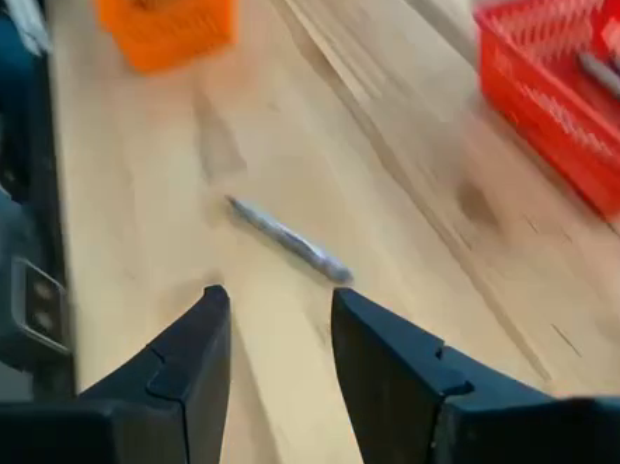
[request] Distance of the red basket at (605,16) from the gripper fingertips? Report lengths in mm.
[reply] 336 millimetres away.
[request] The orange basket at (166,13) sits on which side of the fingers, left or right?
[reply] Left, that's it.
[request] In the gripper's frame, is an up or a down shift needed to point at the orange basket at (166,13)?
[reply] In the gripper's own frame, pointing straight at the orange basket at (166,13) requires the gripper to move up.
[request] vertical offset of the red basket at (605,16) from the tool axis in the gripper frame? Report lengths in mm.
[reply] The gripper's vertical error to the red basket at (605,16), expressed in its own frame, is 84 millimetres up.
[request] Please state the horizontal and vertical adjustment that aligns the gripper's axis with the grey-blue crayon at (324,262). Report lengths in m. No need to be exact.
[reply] The in-plane displacement from the gripper axis to the grey-blue crayon at (324,262) amounts to 0.03 metres to the right and 0.05 metres down.
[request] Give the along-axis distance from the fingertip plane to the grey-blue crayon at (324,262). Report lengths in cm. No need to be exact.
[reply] Roughly 14 centimetres.
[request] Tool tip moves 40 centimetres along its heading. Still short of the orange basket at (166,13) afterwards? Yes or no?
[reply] No.
